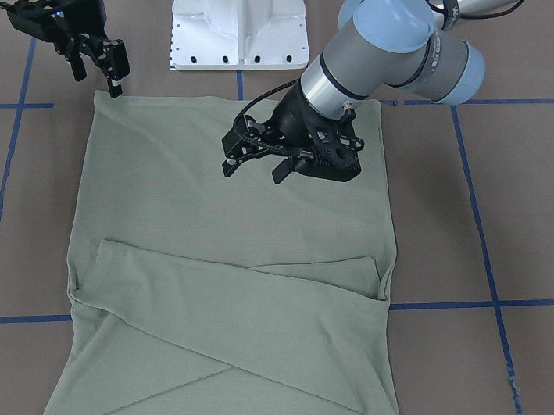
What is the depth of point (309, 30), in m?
1.069
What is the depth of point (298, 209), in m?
0.908
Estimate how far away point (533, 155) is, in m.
0.979
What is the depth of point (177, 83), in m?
1.015
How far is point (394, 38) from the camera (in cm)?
54.8
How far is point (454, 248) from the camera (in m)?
0.890
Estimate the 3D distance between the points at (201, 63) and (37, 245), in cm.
44.3
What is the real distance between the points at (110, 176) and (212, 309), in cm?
30.0
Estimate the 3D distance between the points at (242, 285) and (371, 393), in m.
0.251
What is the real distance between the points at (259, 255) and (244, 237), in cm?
3.9
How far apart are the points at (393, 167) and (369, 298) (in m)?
0.262
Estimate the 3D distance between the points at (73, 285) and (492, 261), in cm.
67.2
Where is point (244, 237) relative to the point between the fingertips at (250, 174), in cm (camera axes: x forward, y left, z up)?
10.4, 1.5, -9.1
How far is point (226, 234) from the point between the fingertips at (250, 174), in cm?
14.1
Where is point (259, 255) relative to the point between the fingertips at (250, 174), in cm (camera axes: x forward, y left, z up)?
9.4, -0.9, -12.0
